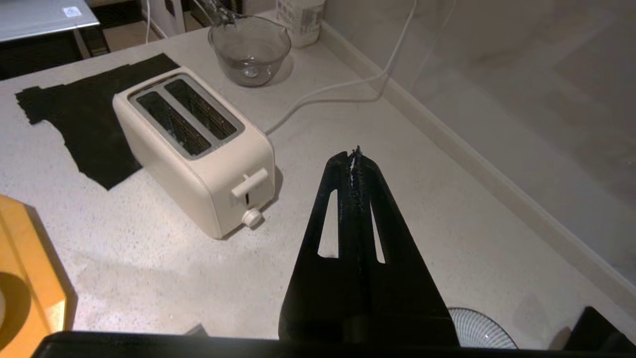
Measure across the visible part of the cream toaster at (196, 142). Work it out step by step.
Physical size ≈ 25.2 cm
Endpoints: (141, 83), (260, 211)
Size in pixels = √((260 − 141)² + (211 − 83)²) = 175 px
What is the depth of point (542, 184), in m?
0.597
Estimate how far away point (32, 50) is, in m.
1.492
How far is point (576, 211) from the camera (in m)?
0.575
